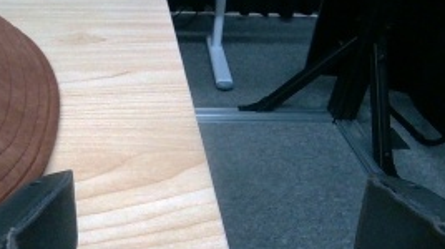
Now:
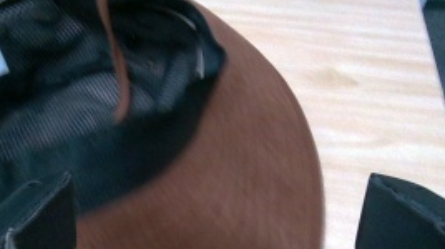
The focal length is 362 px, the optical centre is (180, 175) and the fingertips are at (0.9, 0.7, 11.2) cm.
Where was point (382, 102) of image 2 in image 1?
[125, 49]
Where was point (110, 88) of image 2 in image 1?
out of view
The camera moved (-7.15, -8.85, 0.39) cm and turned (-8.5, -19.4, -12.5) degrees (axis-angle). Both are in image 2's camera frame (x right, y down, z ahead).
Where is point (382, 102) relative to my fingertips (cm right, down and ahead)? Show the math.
Same point in image 1: (125, 49)
Lens distortion: small
Corrected for the turn = (125, 49) rotated by (8.5, 19.4, 12.5) degrees = (286, -14)
Parallax in y = -14 − 102 = -116 px
Pixels from centre = -14 − 175 = -189 px
Depth = (focal length × move down − pixels from centre × move ahead) ÷ parallax = (362 × (-8.85) − (-189) × 0.39) ÷ (-116) = (-3203.7 − (-73.71)) ÷ (-116) = -3129.99 ÷ (-116) = 27.0 cm
Right of the camera = (x − centre x) × depth ÷ focal length = (382 − 180) × 27.0 ÷ 362 = 15.1 cm
Down from the camera = (y − centre y) × depth ÷ focal length = (102 − 175) × 27.0 ÷ 362 = -5.4 cm
From the fingertips = (right, down, depth) − fingertips = (15.1, -5.4, 27.0) − (0.9, 0.7, 11.2) = (14.2, -6.1, 15.8) cm
Is that point where the fingertips would close? no
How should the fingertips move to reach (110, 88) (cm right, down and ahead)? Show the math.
Same point in image 1: out of view, so can't triangulate
Estimated depth ≈ 27.3 cm
Right of the camera = (x − centre x) × depth ÷ focal length = (110 − 180) × 27.3 ÷ 362 = -5.3 cm
Down from the camera = (y − centre y) × depth ÷ focal length = (88 − 175) × 27.3 ÷ 362 = -6.6 cm
From the fingertips = (right, down, depth) − fingertips = (-5.3, -6.6, 27.3) − (0.9, 0.7, 11.2) = (-6.2, -7.3, 16.1) cm
Is that point where the fingertips would close? no
